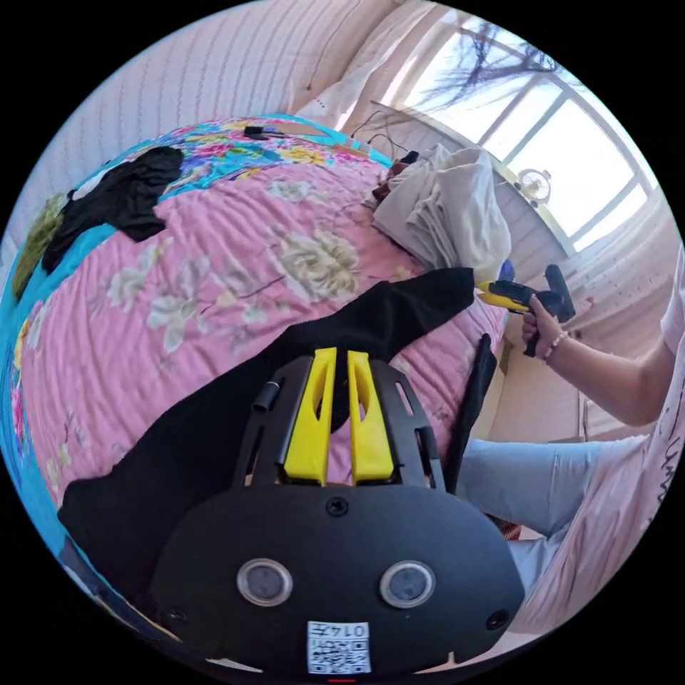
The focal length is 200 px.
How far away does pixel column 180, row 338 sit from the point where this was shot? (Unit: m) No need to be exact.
0.23 meters

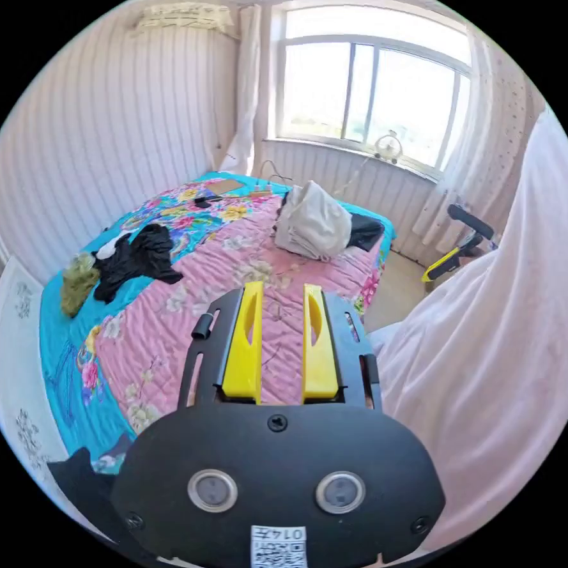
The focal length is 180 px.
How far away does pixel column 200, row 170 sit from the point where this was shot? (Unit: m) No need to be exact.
1.81 meters

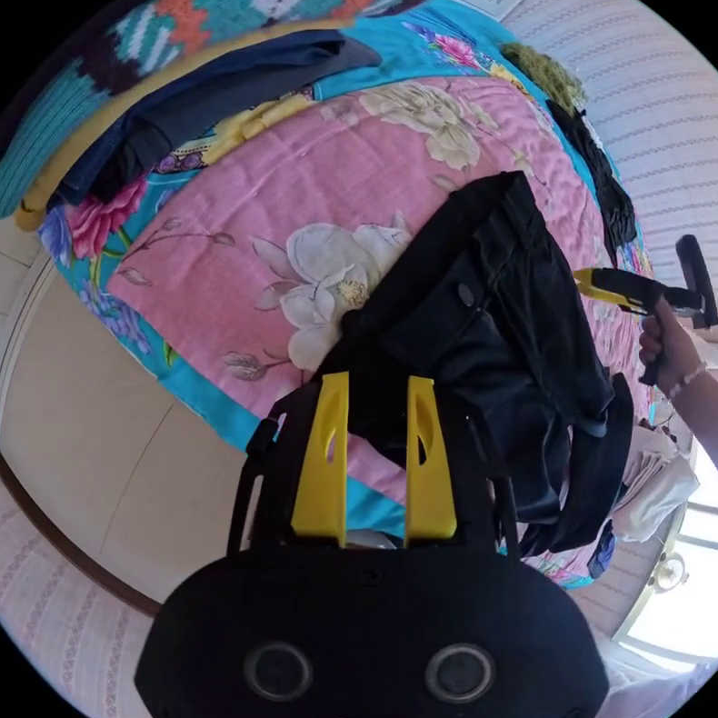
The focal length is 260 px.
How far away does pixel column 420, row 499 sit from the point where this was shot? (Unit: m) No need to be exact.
0.06 meters

